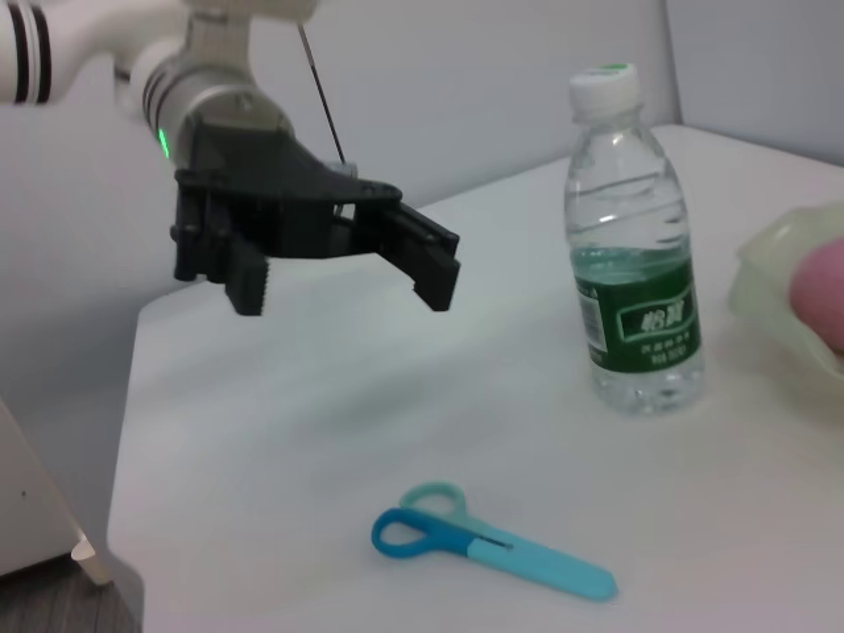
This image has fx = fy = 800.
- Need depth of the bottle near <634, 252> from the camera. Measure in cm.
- 38.3 cm.
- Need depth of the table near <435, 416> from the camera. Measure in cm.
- 47.8 cm.
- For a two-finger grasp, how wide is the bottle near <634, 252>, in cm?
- 5.7 cm.
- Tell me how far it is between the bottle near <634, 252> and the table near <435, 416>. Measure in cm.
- 16.1 cm.
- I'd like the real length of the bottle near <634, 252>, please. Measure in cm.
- 17.5 cm.
